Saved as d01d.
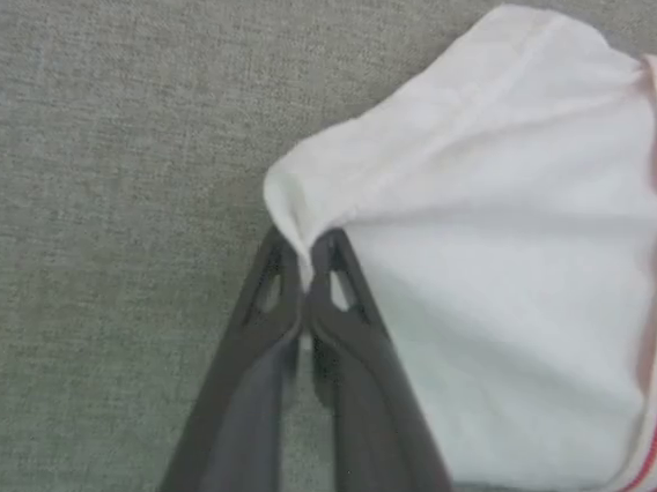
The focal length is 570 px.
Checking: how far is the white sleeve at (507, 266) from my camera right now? 140 mm.
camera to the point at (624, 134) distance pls 159 mm.
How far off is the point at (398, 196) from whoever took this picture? 124 mm.
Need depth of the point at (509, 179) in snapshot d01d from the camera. 139 mm.
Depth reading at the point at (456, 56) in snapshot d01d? 153 mm.
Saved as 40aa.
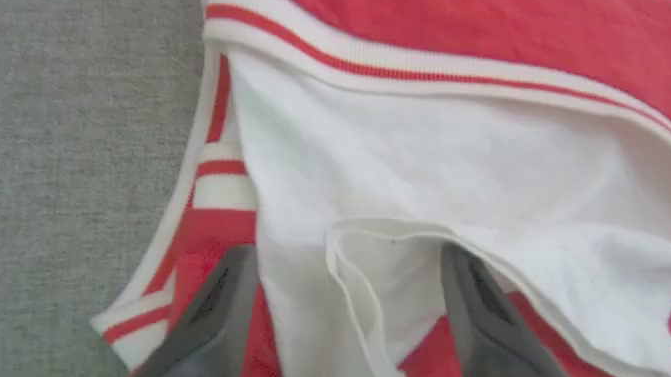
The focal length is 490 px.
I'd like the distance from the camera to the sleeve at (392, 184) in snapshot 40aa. 122 mm.
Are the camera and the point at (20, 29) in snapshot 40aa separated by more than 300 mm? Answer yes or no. No.
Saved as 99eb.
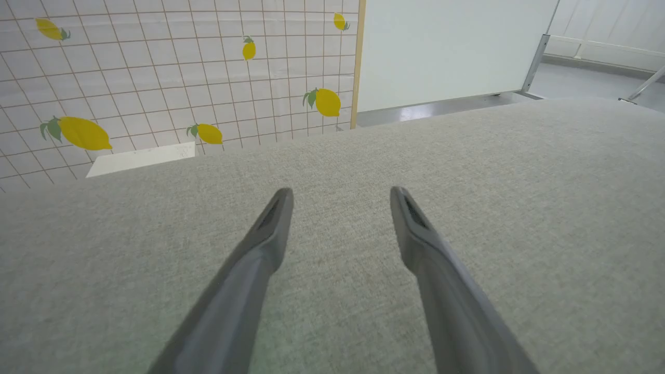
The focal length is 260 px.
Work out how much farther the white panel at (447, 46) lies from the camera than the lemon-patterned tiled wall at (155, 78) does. 494 mm.
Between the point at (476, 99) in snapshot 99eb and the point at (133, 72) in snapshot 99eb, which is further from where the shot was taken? The point at (476, 99) in snapshot 99eb.
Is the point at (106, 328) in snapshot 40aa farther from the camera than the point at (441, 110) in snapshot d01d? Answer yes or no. No.
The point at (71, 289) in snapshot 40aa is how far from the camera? 112 mm.
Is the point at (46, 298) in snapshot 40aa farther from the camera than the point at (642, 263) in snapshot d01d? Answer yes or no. No.
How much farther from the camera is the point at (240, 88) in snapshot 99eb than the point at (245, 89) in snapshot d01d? 496 mm.
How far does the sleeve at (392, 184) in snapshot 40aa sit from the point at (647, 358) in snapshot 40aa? 76 mm.
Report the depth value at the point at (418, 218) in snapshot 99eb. 90 mm.
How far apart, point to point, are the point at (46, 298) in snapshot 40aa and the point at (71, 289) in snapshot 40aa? 6 mm.
